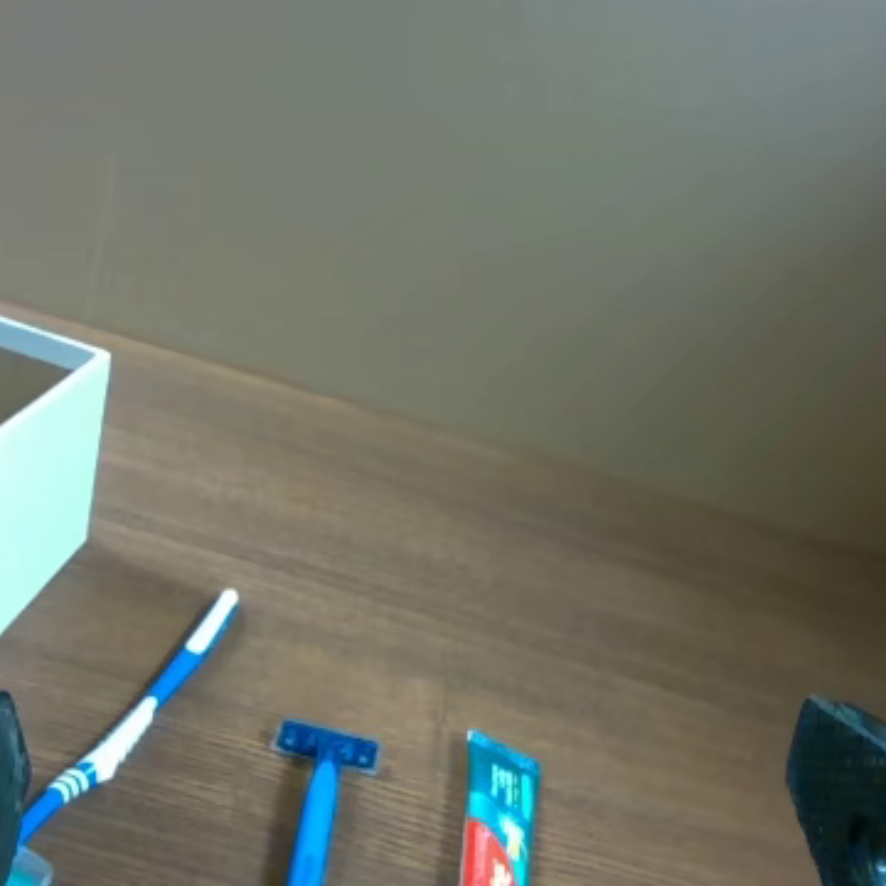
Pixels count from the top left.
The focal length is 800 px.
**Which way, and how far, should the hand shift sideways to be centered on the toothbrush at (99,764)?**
left by 114 millimeters

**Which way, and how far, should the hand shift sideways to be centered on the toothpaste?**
right by 30 millimeters

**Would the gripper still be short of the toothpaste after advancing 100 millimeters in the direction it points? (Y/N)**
Y

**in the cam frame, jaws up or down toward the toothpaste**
down

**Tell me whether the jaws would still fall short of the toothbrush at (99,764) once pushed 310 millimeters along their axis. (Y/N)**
N

